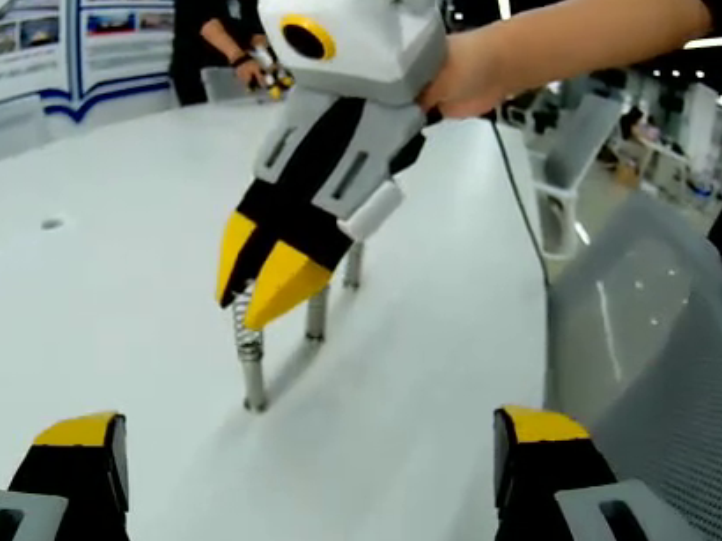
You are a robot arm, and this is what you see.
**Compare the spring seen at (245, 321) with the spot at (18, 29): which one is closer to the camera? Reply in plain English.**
The spring seen at (245, 321) is closer.

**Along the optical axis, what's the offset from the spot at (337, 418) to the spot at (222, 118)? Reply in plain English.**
It's 29.9 inches farther away.

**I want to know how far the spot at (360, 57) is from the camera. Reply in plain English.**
It's roughly 5.4 inches from the lens.

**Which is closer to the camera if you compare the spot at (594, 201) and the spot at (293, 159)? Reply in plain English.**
That's the spot at (293, 159).

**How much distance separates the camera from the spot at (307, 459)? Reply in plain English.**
Its depth is about 8.2 inches.

